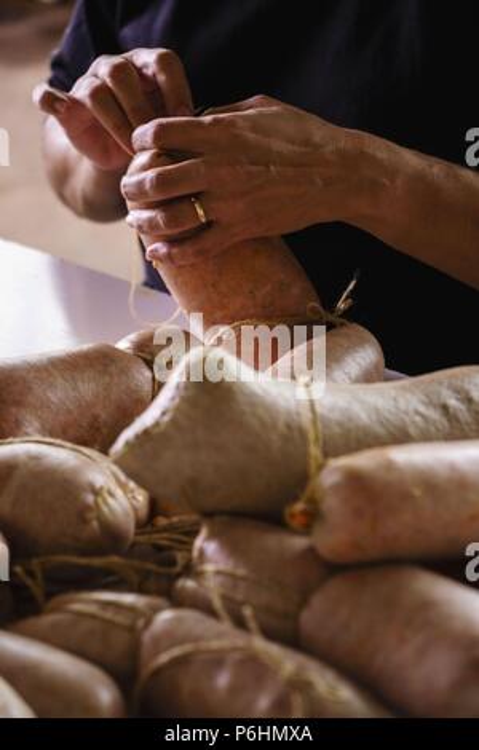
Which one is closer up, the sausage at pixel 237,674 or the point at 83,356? The sausage at pixel 237,674
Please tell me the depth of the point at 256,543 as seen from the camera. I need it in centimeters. About 93.3 cm
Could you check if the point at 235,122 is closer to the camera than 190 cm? Yes
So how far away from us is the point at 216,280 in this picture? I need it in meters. About 1.252 m
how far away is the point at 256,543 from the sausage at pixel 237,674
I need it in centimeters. About 8.8 cm
